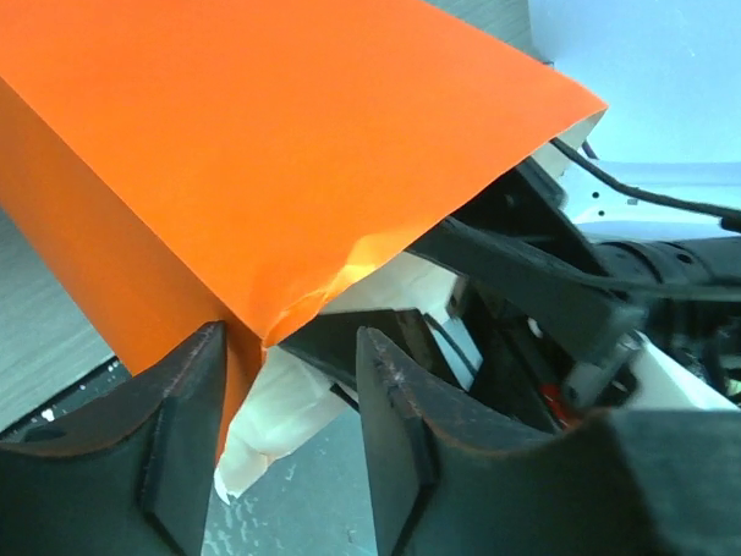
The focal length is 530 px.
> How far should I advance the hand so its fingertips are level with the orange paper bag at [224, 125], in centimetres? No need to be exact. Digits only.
7
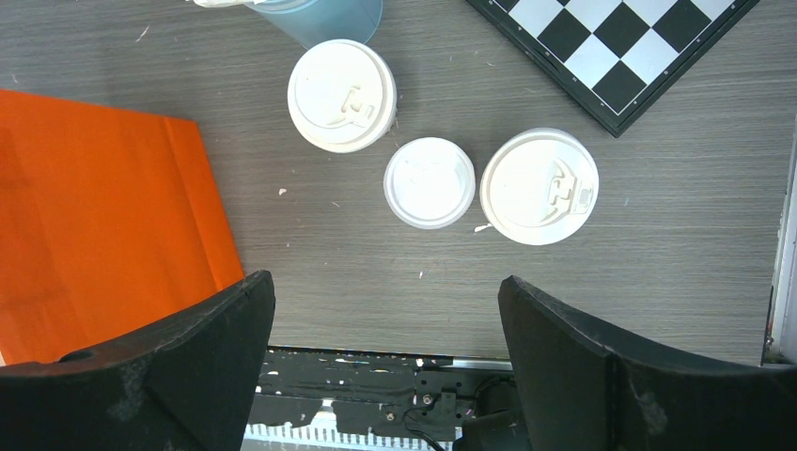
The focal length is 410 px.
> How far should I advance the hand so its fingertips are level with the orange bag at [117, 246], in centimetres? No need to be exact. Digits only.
12
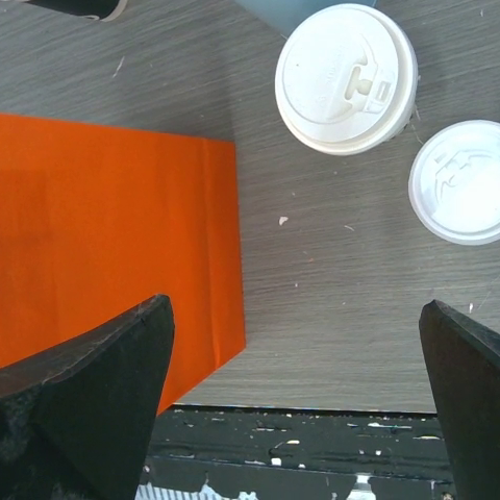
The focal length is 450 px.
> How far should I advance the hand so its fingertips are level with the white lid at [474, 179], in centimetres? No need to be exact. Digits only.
18
